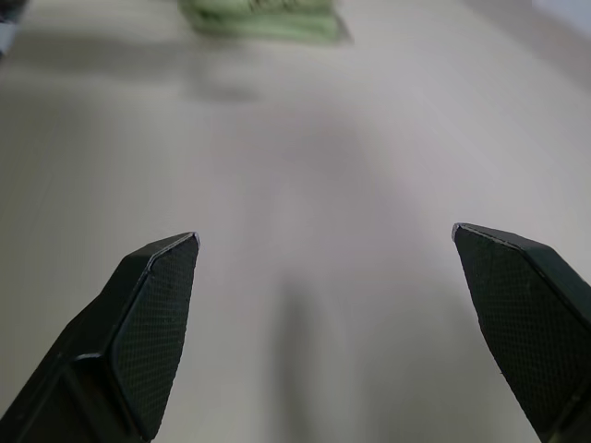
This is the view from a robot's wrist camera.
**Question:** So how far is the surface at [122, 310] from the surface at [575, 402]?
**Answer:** 7.9 cm

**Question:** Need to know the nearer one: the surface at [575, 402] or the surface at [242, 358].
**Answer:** The surface at [575, 402]

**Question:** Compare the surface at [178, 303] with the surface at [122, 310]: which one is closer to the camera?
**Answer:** The surface at [122, 310]

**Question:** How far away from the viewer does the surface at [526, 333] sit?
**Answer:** 7.0 cm

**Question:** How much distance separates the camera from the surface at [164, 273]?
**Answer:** 7.7 cm

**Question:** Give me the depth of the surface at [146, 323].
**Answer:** 6.7 cm

